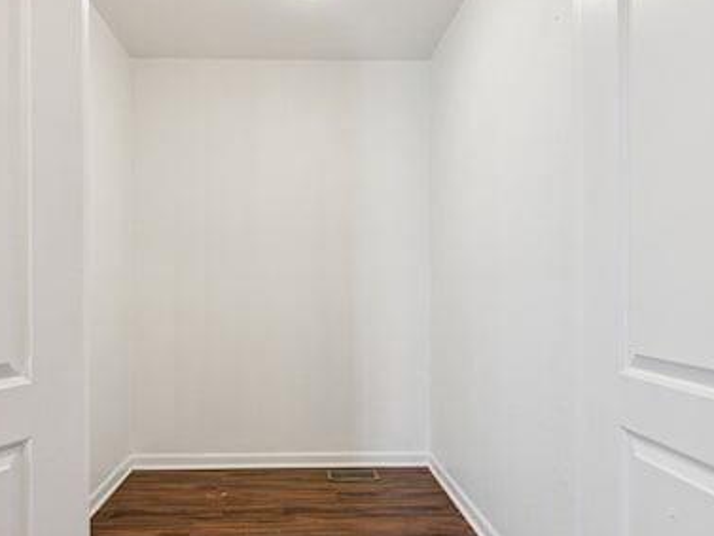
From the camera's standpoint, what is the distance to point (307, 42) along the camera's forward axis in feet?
10.7

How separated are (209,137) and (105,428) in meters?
1.78

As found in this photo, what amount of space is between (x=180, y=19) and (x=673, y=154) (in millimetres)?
2612

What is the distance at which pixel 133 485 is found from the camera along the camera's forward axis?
9.71 ft

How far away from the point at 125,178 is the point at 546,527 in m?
2.74

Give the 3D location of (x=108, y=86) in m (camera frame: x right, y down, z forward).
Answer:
(-1.32, -0.95, 2.95)

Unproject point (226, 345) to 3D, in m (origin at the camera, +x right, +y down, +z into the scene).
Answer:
(-0.80, 0.48, 3.34)

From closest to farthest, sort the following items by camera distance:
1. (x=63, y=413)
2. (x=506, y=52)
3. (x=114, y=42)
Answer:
(x=63, y=413) < (x=506, y=52) < (x=114, y=42)

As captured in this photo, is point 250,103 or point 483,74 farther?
point 250,103

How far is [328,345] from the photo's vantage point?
3.41 meters

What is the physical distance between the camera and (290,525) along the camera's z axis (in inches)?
96.8

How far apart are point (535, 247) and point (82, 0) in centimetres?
150

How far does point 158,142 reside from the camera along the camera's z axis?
11.0ft

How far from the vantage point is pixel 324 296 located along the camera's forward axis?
11.3 feet

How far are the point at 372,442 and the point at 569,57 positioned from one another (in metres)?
2.39

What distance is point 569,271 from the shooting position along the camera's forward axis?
1719 mm

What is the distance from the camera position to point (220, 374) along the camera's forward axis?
3.32m

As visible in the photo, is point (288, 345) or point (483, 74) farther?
point (288, 345)

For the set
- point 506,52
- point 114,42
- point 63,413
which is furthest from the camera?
point 114,42

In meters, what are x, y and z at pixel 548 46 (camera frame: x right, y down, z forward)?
(0.60, -0.70, 1.92)

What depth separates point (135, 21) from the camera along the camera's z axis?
2930mm

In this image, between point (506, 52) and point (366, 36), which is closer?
point (506, 52)

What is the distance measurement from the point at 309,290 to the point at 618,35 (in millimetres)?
2442
